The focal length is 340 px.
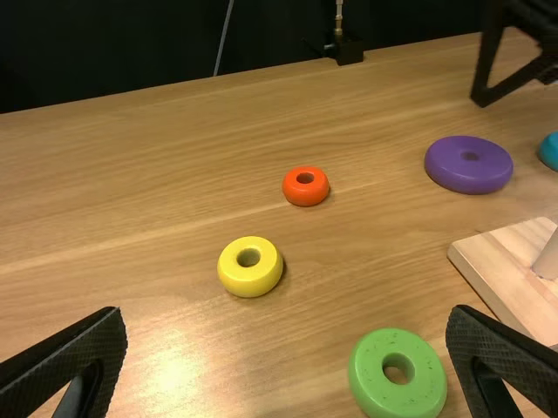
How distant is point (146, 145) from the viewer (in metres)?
0.42

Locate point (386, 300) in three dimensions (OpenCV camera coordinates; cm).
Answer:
(7.3, 6.5, 23.8)

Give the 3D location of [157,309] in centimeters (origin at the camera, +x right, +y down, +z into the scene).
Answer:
(-9.0, 7.4, 24.7)

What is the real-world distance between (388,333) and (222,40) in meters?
0.49

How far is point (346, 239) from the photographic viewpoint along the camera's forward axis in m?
0.28

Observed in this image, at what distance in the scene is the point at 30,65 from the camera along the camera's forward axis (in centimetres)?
59.0

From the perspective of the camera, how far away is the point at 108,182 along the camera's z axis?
1.212ft

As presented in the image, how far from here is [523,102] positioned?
0.43 m

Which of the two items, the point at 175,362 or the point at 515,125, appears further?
the point at 515,125

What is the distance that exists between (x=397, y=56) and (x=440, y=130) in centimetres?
25.3

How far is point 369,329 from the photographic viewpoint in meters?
0.22

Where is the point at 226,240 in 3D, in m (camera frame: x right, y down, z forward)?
(-0.048, 0.029, 0.293)

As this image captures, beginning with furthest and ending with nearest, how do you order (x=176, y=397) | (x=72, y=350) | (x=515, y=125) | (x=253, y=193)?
(x=515, y=125) > (x=253, y=193) > (x=176, y=397) > (x=72, y=350)

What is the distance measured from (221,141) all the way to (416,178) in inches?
8.89

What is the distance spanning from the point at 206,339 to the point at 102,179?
0.24 metres

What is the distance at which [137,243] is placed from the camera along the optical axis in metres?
0.30

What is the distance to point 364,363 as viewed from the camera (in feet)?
0.62

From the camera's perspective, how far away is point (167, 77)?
657 millimetres

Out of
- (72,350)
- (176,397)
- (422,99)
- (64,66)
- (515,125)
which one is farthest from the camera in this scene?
(64,66)

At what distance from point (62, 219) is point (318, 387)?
0.28m

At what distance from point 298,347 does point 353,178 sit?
182 mm

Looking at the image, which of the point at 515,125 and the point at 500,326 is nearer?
the point at 500,326

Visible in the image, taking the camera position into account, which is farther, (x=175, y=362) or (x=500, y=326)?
(x=175, y=362)
